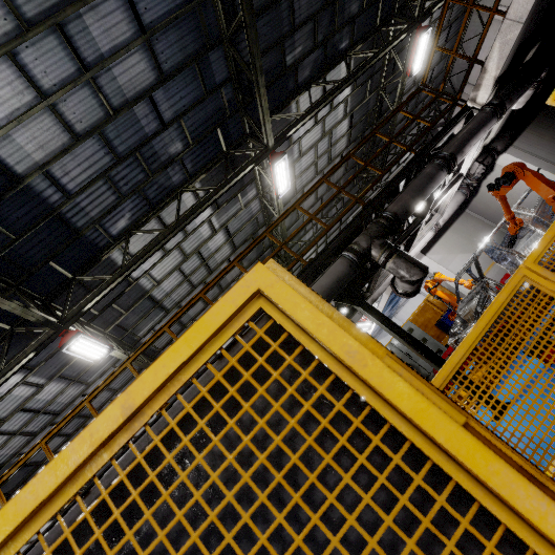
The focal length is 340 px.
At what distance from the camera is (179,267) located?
12.1 meters

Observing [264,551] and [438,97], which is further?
[438,97]

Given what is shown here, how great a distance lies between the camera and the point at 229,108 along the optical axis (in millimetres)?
9477

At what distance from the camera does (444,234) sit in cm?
1531

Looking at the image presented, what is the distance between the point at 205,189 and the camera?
9723 mm

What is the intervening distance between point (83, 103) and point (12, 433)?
35.2ft

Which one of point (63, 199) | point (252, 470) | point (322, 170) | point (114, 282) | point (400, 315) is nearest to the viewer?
point (252, 470)

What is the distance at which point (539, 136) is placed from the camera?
1273 cm

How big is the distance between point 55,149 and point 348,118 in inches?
470

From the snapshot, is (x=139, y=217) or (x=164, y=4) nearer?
(x=164, y=4)

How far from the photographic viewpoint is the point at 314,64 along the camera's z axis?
11014 millimetres

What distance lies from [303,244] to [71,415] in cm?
1506

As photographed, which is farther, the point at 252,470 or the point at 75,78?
the point at 75,78

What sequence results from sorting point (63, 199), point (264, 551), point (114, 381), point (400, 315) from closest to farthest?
point (264, 551) → point (63, 199) → point (114, 381) → point (400, 315)

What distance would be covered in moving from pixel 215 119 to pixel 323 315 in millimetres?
9822

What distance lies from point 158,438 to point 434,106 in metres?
26.2

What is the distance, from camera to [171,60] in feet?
24.3

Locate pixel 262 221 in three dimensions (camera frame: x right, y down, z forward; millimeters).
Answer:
(-658, -2451, 14644)

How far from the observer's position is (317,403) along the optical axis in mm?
916

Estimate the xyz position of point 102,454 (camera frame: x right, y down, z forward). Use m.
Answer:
(-0.41, 0.41, 0.77)

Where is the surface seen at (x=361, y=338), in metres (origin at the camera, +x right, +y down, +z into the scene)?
(0.21, 0.15, 0.85)

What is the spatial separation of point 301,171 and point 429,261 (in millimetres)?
6668

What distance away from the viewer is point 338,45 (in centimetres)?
1134
